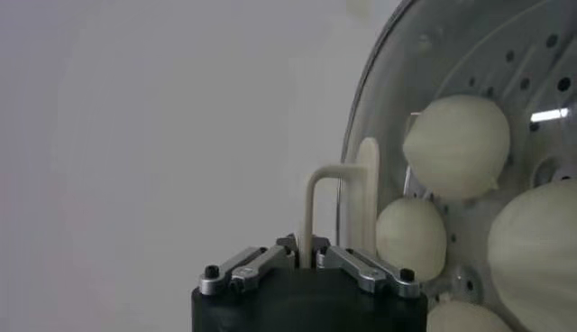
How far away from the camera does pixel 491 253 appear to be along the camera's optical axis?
0.485 ft

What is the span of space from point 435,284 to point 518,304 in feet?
0.412

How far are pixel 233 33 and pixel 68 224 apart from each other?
0.436m

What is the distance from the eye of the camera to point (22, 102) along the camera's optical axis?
0.499 meters

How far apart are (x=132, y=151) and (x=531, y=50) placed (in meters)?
0.542

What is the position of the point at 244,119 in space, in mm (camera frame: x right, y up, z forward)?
(-80, 85, 528)

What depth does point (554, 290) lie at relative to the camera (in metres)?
0.123

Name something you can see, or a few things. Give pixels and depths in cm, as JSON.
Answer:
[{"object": "buns", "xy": [457, 145], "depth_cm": 19.8}]

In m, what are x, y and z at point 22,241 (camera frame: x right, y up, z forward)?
(-0.453, -0.125, 0.499)

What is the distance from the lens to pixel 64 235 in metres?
0.504

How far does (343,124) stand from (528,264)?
0.418 metres

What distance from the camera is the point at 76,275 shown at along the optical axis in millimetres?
504

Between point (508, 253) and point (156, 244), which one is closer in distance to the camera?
point (508, 253)

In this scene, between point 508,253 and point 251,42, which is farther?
point 251,42

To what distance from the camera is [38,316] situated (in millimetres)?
493

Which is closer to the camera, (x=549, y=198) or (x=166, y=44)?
(x=549, y=198)

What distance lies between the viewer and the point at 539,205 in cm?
13.2

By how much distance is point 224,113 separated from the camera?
52.6 cm
